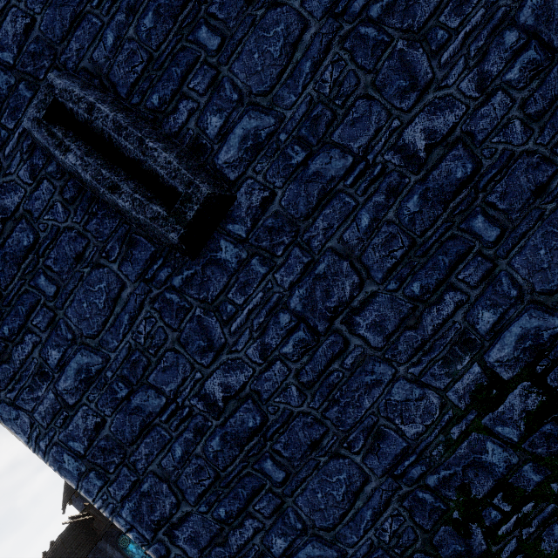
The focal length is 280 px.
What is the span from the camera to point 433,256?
2885 mm

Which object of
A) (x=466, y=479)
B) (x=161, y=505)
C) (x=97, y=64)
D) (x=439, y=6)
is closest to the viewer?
(x=439, y=6)

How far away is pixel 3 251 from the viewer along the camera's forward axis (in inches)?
141

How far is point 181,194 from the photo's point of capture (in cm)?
299

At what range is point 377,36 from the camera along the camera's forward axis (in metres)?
2.82

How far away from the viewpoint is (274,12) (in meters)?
2.94

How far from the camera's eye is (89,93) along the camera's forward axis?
3.08 metres

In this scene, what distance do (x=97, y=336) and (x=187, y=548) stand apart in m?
2.89

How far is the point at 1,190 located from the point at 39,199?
56 centimetres

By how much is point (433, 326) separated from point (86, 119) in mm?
4381

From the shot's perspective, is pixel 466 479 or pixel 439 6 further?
pixel 466 479

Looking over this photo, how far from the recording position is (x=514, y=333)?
2.83 meters

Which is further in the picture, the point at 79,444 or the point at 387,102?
the point at 79,444

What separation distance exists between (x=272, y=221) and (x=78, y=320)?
2.72 m

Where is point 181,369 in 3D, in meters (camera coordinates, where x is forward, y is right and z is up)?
(3.35, -1.17, -1.08)

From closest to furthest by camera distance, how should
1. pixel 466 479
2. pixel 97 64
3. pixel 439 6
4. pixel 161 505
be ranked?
pixel 439 6, pixel 466 479, pixel 97 64, pixel 161 505

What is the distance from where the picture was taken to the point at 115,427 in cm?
352

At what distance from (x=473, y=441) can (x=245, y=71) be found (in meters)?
4.65

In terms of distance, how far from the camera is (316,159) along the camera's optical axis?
2980 mm

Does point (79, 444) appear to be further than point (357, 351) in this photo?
Yes

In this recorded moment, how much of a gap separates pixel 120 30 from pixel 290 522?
6019 millimetres

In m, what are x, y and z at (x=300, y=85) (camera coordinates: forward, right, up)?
(2.96, 0.23, 2.05)

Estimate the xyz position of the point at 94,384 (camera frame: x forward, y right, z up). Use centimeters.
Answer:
(352, -233, -134)
